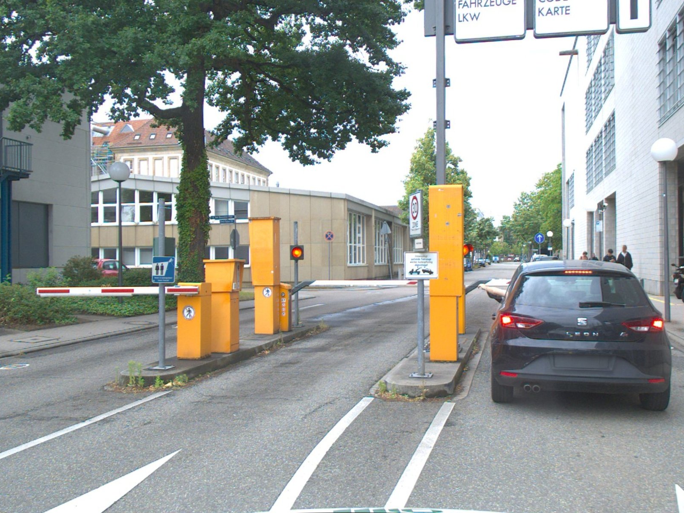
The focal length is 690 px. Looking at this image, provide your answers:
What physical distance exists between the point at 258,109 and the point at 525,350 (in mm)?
20951

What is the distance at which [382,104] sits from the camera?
71.2 ft

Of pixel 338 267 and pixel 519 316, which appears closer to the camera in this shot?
pixel 519 316

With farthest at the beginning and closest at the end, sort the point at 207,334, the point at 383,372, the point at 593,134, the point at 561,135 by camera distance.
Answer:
the point at 561,135 → the point at 593,134 → the point at 207,334 → the point at 383,372

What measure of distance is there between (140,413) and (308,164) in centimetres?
2082

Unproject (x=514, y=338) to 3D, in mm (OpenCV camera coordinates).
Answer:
(1681, 764, 6723)

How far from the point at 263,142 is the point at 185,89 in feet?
34.5

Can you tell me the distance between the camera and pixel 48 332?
14.6m

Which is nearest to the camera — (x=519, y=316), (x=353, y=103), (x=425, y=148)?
(x=519, y=316)

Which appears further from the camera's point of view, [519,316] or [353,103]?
[353,103]

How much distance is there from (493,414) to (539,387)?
508mm

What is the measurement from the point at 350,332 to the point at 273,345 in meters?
2.83

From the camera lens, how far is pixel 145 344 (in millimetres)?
12970

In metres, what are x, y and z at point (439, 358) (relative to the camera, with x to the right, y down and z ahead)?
(1.29, 1.29, 9.12)

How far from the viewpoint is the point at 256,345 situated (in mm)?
11071

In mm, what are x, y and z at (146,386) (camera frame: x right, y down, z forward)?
(-2313, 1466, 8205)

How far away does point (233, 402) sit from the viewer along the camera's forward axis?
742cm

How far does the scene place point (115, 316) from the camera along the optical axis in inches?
704

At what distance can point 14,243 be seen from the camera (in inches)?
957

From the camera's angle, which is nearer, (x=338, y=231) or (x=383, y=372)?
(x=383, y=372)

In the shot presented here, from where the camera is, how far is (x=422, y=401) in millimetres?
7255

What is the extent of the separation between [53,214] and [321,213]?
53.7ft

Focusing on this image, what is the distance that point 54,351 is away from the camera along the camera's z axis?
1231 centimetres
